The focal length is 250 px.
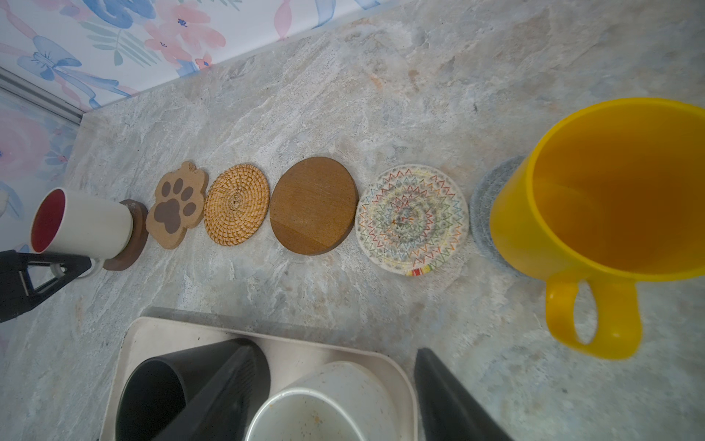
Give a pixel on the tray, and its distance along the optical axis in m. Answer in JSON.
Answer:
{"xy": [160, 331], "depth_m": 0.329}

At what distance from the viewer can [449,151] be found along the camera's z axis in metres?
0.249

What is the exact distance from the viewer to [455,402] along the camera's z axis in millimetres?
65

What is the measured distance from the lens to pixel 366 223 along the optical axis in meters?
0.255

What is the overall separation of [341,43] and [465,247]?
0.964 feet

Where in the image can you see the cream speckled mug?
(316,412)

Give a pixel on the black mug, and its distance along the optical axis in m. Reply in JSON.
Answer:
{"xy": [153, 394], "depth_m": 0.212}

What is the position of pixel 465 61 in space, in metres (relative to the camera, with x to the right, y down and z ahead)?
(0.143, -0.160, 0.266)

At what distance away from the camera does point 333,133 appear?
30.7cm

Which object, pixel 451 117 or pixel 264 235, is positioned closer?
pixel 451 117

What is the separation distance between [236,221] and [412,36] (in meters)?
0.306

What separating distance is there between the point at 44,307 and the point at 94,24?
473 millimetres

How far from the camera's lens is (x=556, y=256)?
0.125 m

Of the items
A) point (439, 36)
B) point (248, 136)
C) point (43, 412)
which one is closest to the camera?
point (439, 36)

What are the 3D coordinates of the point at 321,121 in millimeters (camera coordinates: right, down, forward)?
(-16, -120, 318)

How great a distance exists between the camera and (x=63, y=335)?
1.347 ft

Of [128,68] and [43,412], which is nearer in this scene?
[43,412]

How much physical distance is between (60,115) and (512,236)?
2.991 ft

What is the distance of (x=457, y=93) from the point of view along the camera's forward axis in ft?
0.855

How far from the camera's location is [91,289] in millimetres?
411

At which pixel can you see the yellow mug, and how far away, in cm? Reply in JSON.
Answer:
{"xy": [610, 192], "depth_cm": 17.4}

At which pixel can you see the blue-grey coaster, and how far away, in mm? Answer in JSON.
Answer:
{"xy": [481, 206], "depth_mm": 222}

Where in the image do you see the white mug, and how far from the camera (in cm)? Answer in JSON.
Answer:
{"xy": [96, 223], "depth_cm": 34.0}
